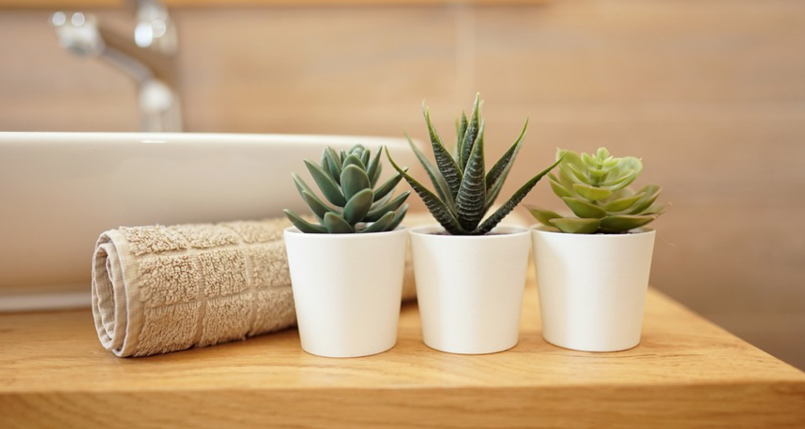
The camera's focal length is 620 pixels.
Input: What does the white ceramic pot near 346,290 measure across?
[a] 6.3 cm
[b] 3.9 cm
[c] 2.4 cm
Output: a
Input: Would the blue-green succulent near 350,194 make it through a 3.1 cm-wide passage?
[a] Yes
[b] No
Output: b
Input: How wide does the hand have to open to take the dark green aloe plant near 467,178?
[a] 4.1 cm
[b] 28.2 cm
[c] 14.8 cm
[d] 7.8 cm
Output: d
